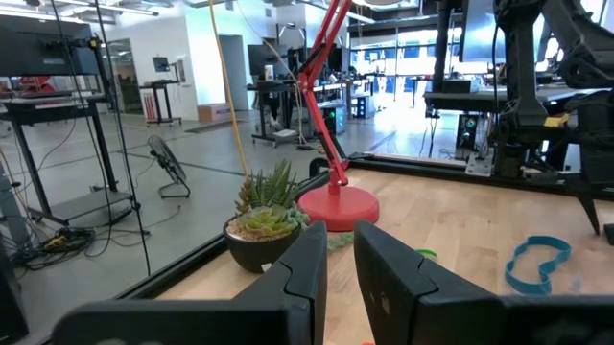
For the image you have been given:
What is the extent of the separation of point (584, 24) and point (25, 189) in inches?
131.21

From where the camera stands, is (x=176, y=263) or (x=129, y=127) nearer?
(x=176, y=263)

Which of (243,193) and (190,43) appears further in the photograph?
(190,43)

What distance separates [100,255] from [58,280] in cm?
22.9

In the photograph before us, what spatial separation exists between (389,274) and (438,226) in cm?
48.3

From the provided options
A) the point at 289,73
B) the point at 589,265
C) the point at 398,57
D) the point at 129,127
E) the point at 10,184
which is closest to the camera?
the point at 589,265

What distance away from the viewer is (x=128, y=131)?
4573mm

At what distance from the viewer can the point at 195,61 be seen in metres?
4.91

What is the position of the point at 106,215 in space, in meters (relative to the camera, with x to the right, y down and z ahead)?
(-1.473, 0.285, 2.229)

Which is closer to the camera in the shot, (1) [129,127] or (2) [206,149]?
(2) [206,149]

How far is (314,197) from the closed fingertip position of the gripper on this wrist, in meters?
0.46

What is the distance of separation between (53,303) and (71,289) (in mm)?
90

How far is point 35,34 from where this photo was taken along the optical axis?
177.4cm

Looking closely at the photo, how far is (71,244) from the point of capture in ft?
6.10

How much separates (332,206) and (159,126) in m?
5.47

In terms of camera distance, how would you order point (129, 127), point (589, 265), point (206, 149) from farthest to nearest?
1. point (129, 127)
2. point (206, 149)
3. point (589, 265)

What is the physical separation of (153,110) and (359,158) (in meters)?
5.07

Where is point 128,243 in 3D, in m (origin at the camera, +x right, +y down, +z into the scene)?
(-1.120, 0.421, 1.904)

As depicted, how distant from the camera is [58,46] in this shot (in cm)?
185.6

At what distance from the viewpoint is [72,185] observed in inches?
109.47

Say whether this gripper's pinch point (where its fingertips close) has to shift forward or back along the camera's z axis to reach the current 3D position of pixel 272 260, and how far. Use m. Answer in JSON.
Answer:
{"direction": "forward", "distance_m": 0.271}

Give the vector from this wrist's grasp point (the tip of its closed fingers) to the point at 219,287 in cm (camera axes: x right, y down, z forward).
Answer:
(-12.0, 11.7, 26.6)

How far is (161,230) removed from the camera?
6.665 ft

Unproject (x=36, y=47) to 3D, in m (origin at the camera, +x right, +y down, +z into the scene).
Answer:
(-1.580, -0.745, 1.784)

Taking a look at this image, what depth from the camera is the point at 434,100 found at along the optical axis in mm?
1235

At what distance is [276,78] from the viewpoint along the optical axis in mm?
3572

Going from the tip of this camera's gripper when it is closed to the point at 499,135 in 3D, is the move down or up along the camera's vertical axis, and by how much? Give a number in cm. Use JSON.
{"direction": "up", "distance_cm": 10.3}
